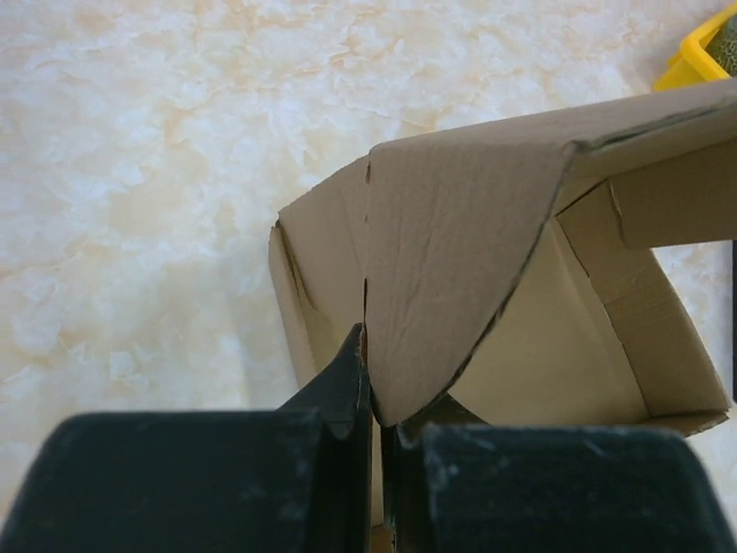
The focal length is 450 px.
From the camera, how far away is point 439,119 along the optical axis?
1.301 feet

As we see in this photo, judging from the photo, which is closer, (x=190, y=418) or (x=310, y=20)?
(x=190, y=418)

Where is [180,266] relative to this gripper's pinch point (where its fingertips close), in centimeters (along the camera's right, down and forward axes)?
(-13.0, -2.6, 14.9)

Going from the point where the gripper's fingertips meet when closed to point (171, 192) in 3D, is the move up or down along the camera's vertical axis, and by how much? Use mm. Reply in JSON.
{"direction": "up", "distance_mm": 78}

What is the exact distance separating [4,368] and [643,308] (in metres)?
0.417

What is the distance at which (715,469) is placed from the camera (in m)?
0.349

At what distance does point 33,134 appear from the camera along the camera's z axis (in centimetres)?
30.3

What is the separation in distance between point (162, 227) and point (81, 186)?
0.060 meters

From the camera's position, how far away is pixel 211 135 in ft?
1.100

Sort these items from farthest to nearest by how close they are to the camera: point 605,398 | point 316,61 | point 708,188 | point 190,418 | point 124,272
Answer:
point 316,61, point 605,398, point 124,272, point 708,188, point 190,418

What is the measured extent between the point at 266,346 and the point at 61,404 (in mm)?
119

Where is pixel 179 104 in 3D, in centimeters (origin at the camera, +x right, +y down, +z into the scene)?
(-14.8, -13.1, 33.7)

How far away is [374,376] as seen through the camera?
9.8 centimetres

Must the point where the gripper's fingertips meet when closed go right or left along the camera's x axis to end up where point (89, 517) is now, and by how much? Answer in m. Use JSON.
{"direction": "left", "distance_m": 0.020}

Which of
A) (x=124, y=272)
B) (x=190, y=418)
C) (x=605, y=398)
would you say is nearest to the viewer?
(x=190, y=418)

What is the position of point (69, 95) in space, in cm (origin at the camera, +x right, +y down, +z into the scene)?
(-21.8, -13.0, 31.8)

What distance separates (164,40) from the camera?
35.2 cm

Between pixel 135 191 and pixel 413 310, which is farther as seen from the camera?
pixel 135 191

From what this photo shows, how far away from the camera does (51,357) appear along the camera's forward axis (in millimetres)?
262

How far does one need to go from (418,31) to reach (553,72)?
5.75 inches

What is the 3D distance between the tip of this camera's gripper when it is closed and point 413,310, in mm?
62

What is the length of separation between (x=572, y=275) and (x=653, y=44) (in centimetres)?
35.7

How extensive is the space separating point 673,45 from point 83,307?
25.81 inches

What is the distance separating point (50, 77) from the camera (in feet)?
1.046

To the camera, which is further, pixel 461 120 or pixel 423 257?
pixel 461 120

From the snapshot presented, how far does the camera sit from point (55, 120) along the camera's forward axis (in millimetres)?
309

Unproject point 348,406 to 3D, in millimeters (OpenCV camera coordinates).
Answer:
(-5, 23, 81)
